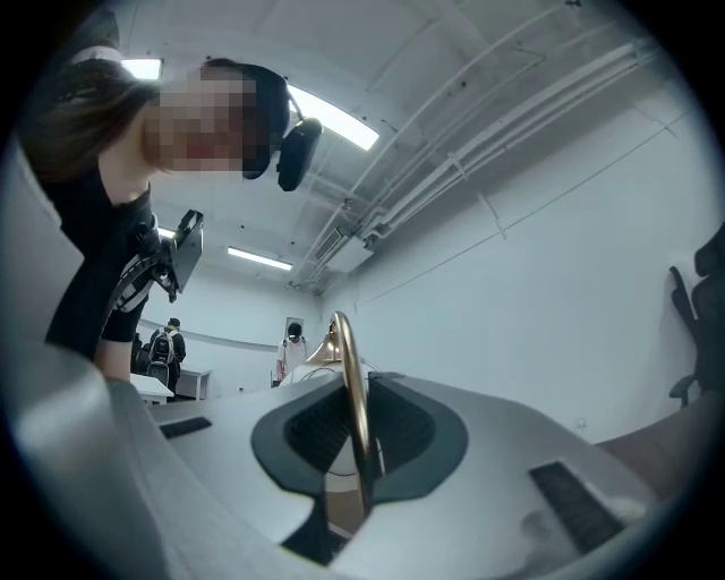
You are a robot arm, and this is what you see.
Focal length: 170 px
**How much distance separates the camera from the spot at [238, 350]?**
It's roughly 291.1 centimetres from the lens.

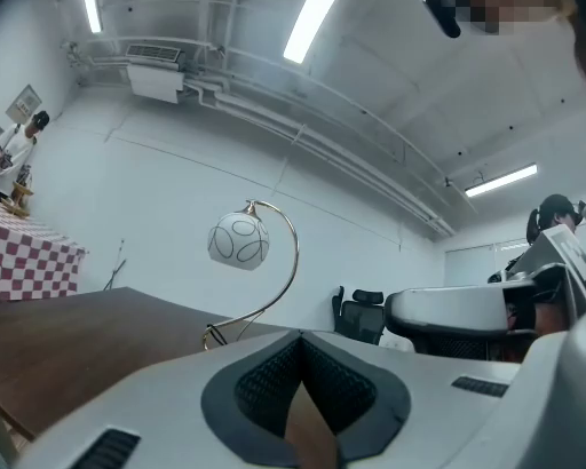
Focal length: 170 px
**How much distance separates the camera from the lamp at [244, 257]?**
It's roughly 31.3 centimetres from the lens.

